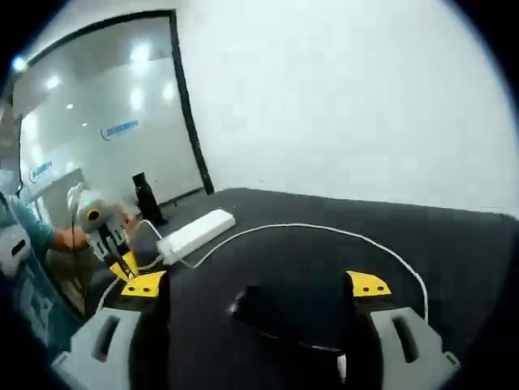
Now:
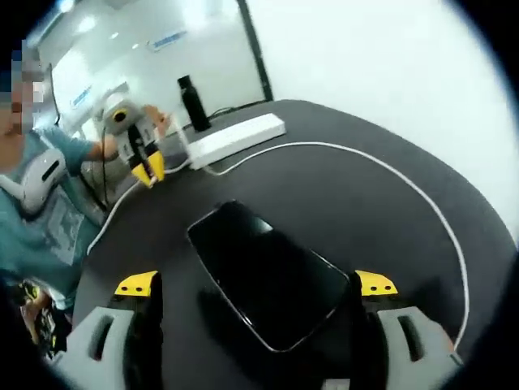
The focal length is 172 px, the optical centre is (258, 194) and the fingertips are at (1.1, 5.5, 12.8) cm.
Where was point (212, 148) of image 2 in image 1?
[180, 244]
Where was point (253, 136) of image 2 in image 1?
[212, 230]
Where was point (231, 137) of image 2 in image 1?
[194, 233]
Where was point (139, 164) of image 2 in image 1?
[115, 262]
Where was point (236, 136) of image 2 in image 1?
[198, 231]
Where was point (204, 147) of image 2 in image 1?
[173, 244]
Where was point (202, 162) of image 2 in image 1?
[175, 257]
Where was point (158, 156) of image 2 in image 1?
[130, 255]
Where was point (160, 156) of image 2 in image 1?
[132, 255]
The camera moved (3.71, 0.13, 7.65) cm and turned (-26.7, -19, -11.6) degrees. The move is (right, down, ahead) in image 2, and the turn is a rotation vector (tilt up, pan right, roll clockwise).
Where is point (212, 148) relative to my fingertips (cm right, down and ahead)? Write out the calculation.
Match in image 1: (180, 244)
Lens distortion: too large to triangulate
Depth ≈ 30.3 cm
Right of the camera ≈ -8.7 cm
Down from the camera ≈ -8.6 cm
Offset = (right, down, depth) − fingertips = (-8.7, -8.6, 30.3) − (1.1, 5.5, 12.8) = (-9.8, -14.1, 17.5) cm
Is that point where the fingertips would close? no
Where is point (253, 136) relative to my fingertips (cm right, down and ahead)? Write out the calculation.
Match in image 1: (212, 230)
Lens distortion: too large to triangulate
Depth ≈ 31.5 cm
Right of the camera ≈ -1.0 cm
Down from the camera ≈ -11.2 cm
Offset = (right, down, depth) − fingertips = (-1.0, -11.2, 31.5) − (1.1, 5.5, 12.8) = (-2.1, -16.7, 18.7) cm
Is that point where the fingertips would close? no
